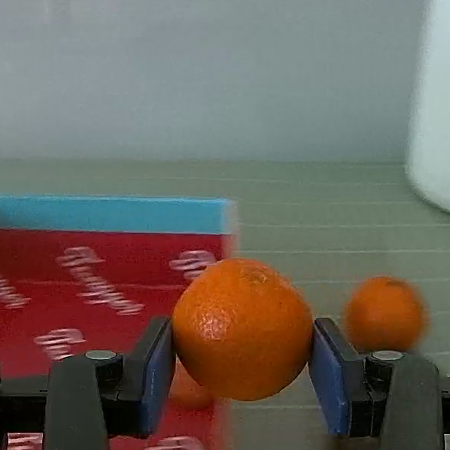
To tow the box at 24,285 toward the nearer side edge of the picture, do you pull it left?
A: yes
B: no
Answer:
A
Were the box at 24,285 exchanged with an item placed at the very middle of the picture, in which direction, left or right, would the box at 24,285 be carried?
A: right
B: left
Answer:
A
